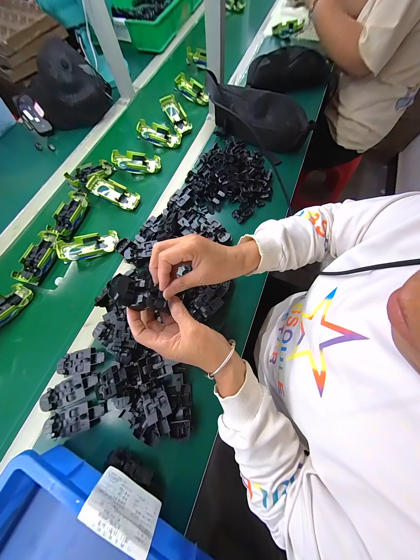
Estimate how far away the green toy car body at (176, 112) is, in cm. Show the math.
Opposite edges: (164, 96), (187, 133)
Physical size ≈ 14.5 cm
Size in pixels = √((187 − 164)² + (133 − 96)²) = 44 px
Focal length ≈ 180 px
Distance = focal length × physical size / size in pixels = 180 × 14.5 / 44 = 59.3 cm
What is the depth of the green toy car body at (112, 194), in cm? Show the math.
Opposite edges: (88, 180), (138, 204)
Physical size ≈ 15.5 cm
Size in pixels = √((138 − 88)² + (204 − 180)²) = 55 px
Distance = focal length × physical size / size in pixels = 180 × 15.5 / 55 = 50.7 cm
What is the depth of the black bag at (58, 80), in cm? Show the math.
Opposite edges: (38, 52), (108, 111)
Physical size ≈ 28.7 cm
Size in pixels = √((108 − 38)² + (111 − 52)²) = 92 px
Distance = focal length × physical size / size in pixels = 180 × 28.7 / 92 = 56.2 cm
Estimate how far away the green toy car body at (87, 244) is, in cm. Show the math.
Opposite edges: (56, 251), (119, 239)
Physical size ≈ 16.0 cm
Size in pixels = √((119 − 56)² + (251 − 239)²) = 64 px
Distance = focal length × physical size / size in pixels = 180 × 16.0 / 64 = 45.0 cm
